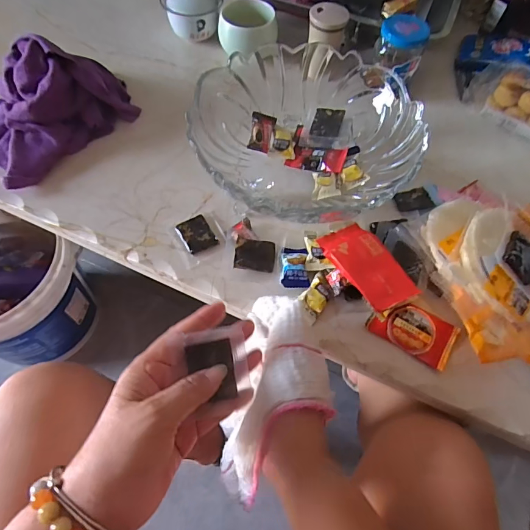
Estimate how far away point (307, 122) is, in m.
0.40
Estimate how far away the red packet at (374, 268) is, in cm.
39.1
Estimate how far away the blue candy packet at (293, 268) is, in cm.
41.0
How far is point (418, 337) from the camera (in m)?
0.38
